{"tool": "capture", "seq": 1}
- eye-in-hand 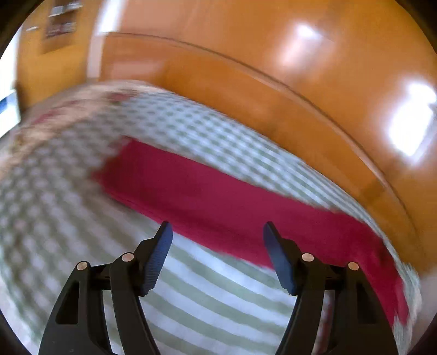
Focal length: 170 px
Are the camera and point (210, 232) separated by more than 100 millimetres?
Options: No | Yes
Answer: Yes
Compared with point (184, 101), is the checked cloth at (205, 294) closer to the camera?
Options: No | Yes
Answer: Yes
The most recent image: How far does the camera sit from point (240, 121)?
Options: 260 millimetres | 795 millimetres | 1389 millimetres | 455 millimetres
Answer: 455 millimetres
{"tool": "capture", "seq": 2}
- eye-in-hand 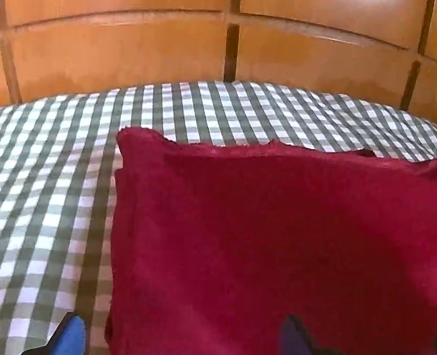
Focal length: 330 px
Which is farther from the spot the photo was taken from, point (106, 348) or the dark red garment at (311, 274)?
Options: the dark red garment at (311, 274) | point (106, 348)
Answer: the dark red garment at (311, 274)
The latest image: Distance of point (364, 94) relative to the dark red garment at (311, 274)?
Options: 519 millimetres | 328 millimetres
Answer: 519 millimetres
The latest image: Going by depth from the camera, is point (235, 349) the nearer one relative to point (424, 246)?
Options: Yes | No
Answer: Yes
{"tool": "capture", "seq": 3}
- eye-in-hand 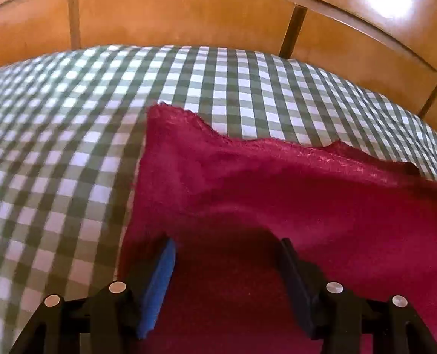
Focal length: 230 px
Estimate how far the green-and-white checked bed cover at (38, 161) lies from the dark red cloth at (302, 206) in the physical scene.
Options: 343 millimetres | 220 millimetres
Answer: 220 millimetres
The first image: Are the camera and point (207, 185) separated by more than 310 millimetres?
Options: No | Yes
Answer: No
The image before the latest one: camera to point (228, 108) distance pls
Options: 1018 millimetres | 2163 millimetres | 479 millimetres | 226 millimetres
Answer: 479 millimetres
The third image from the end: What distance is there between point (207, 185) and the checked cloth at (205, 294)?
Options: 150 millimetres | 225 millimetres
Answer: 150 millimetres
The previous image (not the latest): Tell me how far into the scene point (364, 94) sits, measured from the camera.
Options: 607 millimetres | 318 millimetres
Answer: 607 millimetres
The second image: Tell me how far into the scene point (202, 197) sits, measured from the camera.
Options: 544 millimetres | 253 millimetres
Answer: 253 millimetres
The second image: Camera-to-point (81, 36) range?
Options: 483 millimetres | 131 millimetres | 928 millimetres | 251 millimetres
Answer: 483 millimetres
